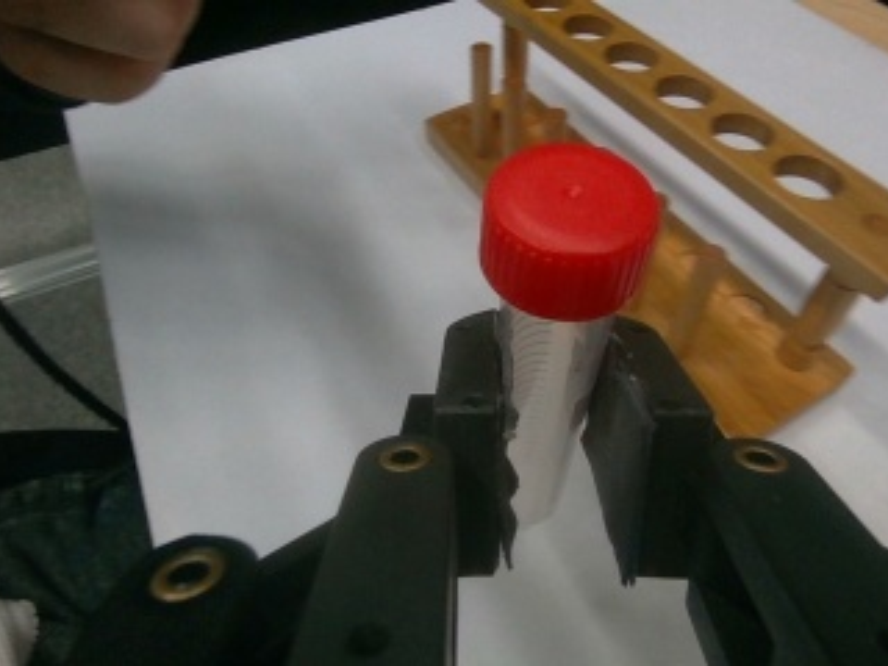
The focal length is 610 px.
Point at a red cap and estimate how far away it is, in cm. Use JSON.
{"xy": [573, 206], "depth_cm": 5.7}
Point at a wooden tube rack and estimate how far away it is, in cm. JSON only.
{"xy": [764, 367], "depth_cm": 23.9}
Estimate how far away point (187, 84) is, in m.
0.396
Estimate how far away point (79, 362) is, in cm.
106.7
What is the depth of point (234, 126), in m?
0.366
